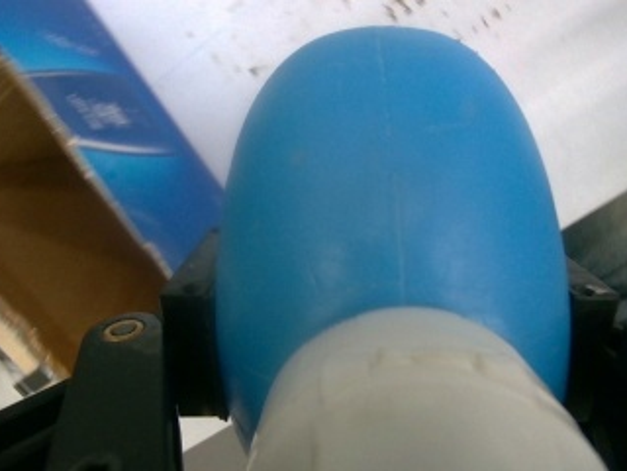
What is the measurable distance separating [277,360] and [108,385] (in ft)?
0.081

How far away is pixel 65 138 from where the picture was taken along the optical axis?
0.674 ft

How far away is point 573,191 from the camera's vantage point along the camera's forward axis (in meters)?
0.357

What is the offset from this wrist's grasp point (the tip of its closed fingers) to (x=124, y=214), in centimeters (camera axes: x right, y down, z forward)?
(-10.8, -1.8, 10.4)

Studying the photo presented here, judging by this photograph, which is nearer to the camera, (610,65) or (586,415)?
(586,415)

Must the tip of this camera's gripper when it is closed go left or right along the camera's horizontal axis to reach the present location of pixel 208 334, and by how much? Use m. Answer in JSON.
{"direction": "left", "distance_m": 0.032}

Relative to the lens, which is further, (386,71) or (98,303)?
(98,303)

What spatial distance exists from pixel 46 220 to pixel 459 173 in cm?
31.5

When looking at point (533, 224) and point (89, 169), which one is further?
point (89, 169)

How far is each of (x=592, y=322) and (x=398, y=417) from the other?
0.050 metres

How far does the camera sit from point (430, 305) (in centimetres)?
6.4

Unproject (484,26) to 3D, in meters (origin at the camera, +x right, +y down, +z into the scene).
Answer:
(0.135, -0.164, 0.328)

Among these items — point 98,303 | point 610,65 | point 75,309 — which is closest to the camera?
point 75,309

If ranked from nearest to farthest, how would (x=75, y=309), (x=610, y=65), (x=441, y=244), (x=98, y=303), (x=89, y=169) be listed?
(x=441, y=244) < (x=89, y=169) < (x=75, y=309) < (x=98, y=303) < (x=610, y=65)

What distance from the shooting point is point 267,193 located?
0.240ft

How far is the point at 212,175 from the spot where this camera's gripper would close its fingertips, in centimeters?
28.3

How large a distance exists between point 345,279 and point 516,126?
4.3 cm

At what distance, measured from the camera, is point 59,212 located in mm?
318

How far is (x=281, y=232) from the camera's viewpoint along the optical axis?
0.071m

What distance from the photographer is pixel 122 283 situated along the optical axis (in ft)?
1.090

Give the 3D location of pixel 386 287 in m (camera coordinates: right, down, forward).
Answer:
(0.011, 0.008, 0.065)

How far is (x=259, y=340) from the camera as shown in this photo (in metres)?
0.071

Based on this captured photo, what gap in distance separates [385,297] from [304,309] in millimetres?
13

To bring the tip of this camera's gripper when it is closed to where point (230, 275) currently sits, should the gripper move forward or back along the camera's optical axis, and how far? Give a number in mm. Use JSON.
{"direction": "back", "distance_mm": 38}

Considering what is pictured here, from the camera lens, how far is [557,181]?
13.99 inches

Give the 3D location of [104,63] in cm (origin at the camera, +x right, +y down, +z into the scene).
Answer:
(-14.7, -12.1, 30.2)
